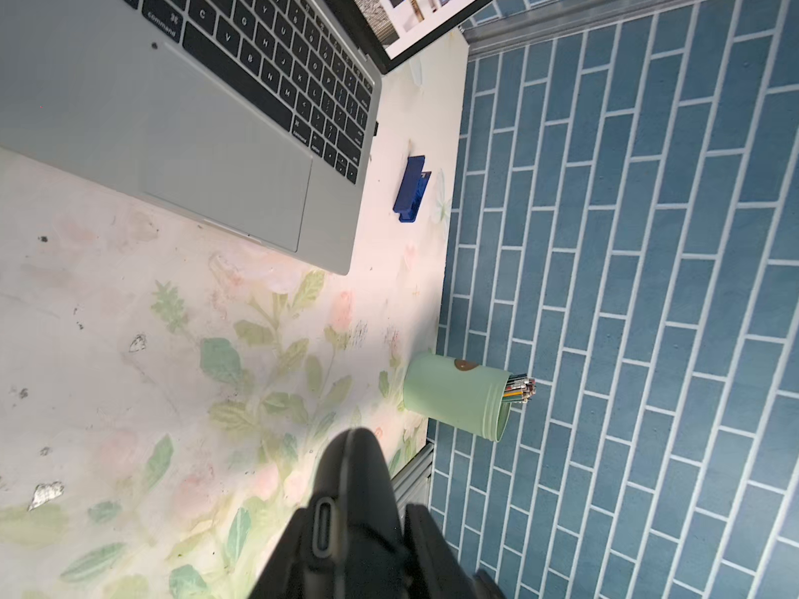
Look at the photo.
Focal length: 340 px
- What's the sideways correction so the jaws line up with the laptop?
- It's 153 millimeters to the left.
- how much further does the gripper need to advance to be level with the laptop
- Around 136 millimeters forward.
